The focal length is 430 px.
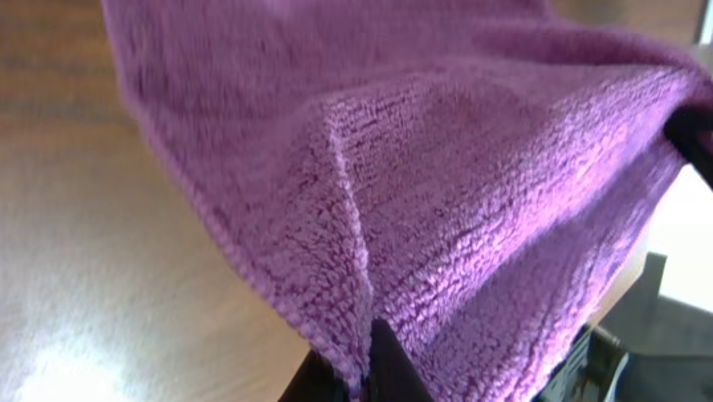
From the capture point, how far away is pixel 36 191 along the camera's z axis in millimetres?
158

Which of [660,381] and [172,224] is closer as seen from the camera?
[172,224]

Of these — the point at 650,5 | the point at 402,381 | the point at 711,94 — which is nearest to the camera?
the point at 402,381

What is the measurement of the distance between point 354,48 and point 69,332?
0.599ft

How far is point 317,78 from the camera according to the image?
0.658ft

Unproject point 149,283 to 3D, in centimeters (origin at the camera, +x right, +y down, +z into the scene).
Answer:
(-9.5, 3.8, 19.7)

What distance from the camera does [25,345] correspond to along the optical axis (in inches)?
6.65

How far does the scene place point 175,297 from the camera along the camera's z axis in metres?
0.21

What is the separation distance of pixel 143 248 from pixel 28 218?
4.5cm

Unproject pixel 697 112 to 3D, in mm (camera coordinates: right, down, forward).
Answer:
(177, -46, 221)

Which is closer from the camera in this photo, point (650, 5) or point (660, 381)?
point (650, 5)

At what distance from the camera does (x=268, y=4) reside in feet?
0.62

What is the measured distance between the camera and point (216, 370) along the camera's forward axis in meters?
0.24

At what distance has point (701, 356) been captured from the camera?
1.65 m

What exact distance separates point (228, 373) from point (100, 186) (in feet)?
0.42

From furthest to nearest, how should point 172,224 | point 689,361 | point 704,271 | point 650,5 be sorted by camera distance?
point 704,271 > point 689,361 > point 650,5 > point 172,224

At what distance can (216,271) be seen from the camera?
220mm

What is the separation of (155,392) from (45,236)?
0.10 m

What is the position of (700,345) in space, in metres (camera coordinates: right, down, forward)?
(2.247, 0.943, 2.830)

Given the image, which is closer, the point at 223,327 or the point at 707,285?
the point at 223,327

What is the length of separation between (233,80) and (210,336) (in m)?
0.13

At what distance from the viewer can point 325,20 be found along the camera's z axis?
8.25 inches
